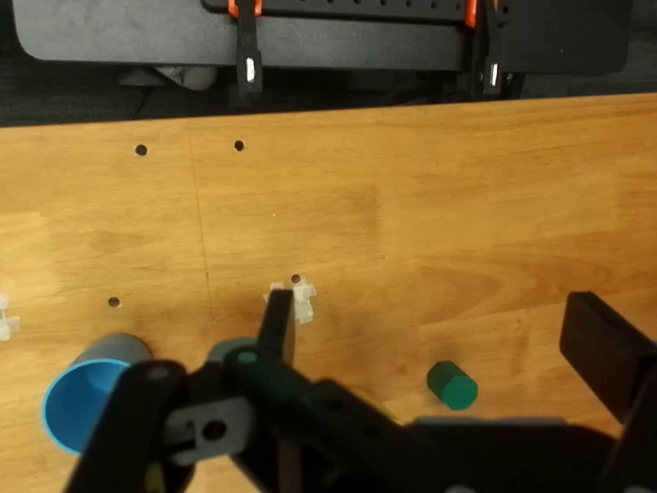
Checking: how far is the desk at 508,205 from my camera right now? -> about 51.4 centimeters
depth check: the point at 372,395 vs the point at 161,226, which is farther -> the point at 372,395
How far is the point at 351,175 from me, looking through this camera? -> about 46.9 centimeters
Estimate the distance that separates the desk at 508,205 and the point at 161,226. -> about 34.0 centimeters
